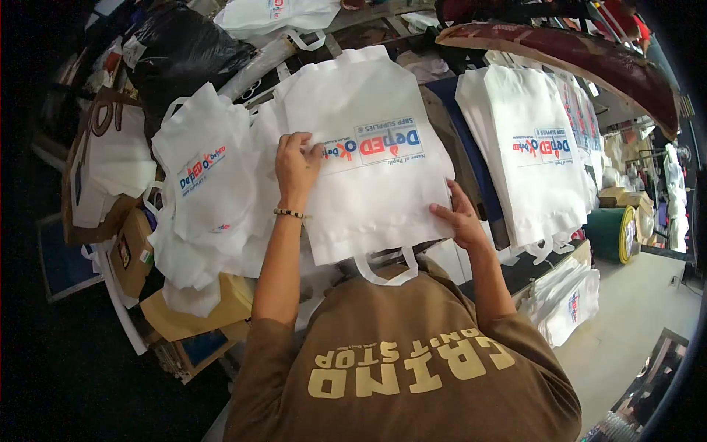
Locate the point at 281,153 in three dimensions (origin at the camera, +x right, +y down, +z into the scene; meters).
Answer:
(-0.152, -0.122, 0.372)

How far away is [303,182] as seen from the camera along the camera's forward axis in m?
0.38

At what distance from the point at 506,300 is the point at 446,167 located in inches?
12.02

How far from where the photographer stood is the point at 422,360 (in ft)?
0.73

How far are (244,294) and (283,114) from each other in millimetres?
471

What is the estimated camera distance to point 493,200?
0.46m

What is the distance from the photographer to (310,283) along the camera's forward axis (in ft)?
1.96

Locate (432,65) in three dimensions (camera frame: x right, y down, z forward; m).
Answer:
(0.187, -0.440, 0.508)

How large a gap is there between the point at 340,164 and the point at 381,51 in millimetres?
310

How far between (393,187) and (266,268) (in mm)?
283

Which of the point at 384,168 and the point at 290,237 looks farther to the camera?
the point at 384,168

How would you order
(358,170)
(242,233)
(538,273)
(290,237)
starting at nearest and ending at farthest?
(290,237) < (358,170) < (242,233) < (538,273)

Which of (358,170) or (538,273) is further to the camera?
(538,273)

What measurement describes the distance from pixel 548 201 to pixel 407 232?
1.129ft

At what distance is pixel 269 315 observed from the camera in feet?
1.11

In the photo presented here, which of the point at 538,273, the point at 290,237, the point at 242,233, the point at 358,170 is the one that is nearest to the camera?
the point at 290,237

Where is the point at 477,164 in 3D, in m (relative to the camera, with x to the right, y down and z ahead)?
(0.248, -0.128, 0.449)

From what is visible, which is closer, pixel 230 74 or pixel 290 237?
pixel 290 237

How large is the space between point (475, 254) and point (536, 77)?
0.50 m

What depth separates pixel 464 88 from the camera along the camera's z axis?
0.39 meters

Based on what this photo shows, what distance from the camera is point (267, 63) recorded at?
51.0 centimetres

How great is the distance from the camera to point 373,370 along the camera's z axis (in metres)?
0.21

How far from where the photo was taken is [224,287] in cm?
49.9
